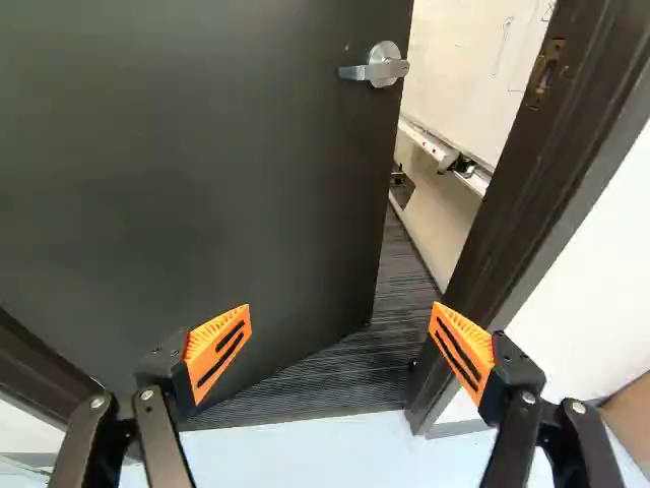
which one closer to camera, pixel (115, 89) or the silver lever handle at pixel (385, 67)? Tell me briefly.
Pixel (115, 89).

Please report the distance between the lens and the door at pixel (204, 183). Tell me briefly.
Looks like 19.2 in.

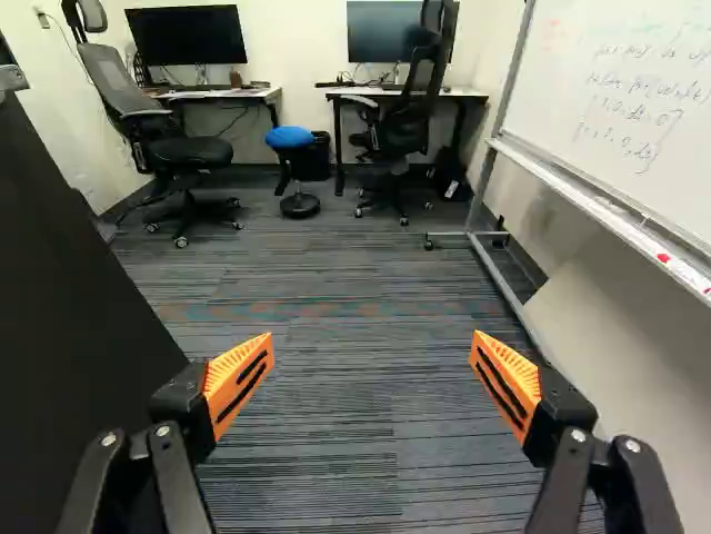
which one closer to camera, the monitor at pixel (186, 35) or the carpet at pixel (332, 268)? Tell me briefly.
The carpet.

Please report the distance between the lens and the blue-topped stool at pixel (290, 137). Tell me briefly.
Looks like 67.6 in.

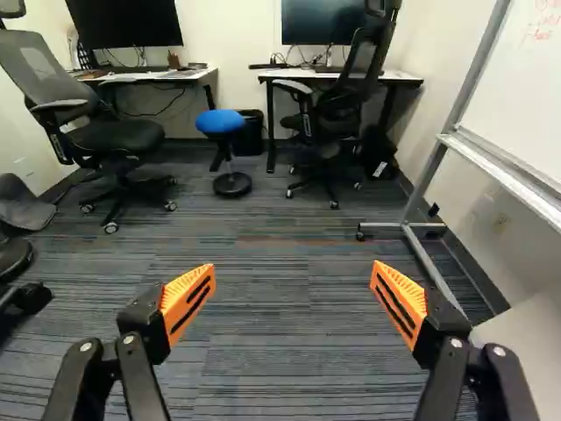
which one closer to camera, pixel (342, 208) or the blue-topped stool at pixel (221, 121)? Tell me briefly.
The blue-topped stool at pixel (221, 121).

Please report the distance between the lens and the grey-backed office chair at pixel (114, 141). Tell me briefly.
Looks like 46.1 in.

